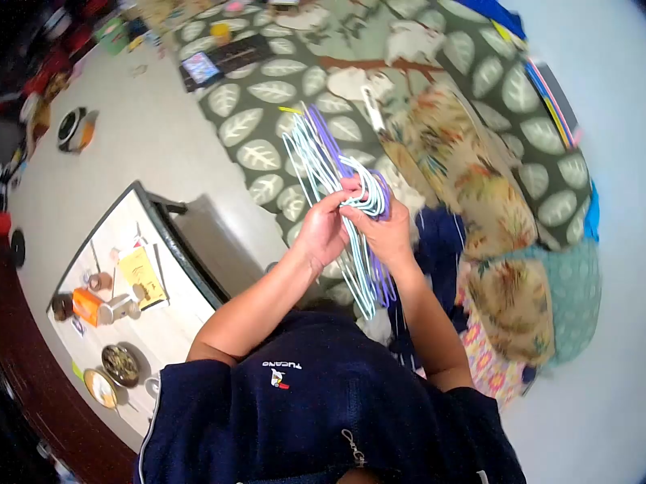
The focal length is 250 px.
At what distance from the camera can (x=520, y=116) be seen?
0.523m

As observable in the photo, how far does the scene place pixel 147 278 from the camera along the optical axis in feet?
2.135

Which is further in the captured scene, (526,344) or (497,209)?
(526,344)

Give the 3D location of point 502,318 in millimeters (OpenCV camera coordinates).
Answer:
(921, 394, 986)

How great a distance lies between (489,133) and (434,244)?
20.50 inches

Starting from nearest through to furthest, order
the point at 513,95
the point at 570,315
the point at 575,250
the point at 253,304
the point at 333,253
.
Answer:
the point at 253,304 → the point at 333,253 → the point at 513,95 → the point at 575,250 → the point at 570,315

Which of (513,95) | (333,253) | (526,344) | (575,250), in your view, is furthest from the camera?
(526,344)

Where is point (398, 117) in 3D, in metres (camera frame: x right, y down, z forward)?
(0.313, -0.535, 0.924)

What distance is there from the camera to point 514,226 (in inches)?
29.68

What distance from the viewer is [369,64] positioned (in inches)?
34.45

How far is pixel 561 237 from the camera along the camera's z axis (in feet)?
1.993

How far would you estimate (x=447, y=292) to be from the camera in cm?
96.3

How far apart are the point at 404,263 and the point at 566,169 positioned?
2.566 ft

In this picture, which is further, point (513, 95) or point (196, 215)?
point (196, 215)

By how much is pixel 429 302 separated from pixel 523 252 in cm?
99.0

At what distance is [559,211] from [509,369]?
1.089 meters

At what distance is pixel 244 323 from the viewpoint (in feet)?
0.947

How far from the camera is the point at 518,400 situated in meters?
1.011

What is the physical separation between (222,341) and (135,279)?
61.0cm

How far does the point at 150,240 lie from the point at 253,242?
0.735 meters

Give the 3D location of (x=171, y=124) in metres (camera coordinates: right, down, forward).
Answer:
(-0.957, -0.729, 1.204)

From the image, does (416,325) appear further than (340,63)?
No

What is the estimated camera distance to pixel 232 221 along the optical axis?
1.326 m
